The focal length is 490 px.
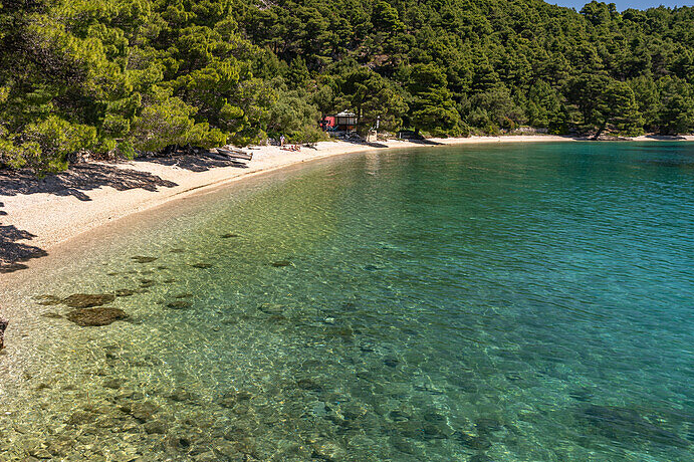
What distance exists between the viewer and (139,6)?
21345 mm

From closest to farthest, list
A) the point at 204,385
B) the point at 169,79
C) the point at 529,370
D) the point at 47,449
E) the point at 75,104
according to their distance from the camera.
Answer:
1. the point at 47,449
2. the point at 204,385
3. the point at 529,370
4. the point at 75,104
5. the point at 169,79

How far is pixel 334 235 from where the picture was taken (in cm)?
1835

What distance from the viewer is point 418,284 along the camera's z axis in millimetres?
13636

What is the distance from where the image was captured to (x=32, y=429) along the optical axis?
6156 mm

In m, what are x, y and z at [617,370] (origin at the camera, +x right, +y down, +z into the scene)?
(4.69, 2.42, 9.79)

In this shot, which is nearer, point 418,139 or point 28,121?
point 28,121

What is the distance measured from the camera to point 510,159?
55393 millimetres

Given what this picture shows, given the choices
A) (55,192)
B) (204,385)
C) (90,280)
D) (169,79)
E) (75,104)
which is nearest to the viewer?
(204,385)

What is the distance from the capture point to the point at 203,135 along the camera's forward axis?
26.4m

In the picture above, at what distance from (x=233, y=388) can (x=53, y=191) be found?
15683 mm

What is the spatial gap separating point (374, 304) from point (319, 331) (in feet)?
6.99

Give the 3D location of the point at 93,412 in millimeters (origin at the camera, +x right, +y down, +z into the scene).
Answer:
(-3654, 2607, 6729)

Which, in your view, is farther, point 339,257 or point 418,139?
point 418,139

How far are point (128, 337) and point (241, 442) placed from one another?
12.4 ft

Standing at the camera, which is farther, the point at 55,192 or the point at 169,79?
the point at 169,79

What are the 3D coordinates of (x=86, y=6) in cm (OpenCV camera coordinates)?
(-791, -686, 1331)

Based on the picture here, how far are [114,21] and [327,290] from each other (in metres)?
17.0

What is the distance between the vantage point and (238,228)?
1806 cm

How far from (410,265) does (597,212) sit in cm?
1534

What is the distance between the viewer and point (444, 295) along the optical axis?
13.0 meters

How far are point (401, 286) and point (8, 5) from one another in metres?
12.6

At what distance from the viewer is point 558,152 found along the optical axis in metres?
67.9
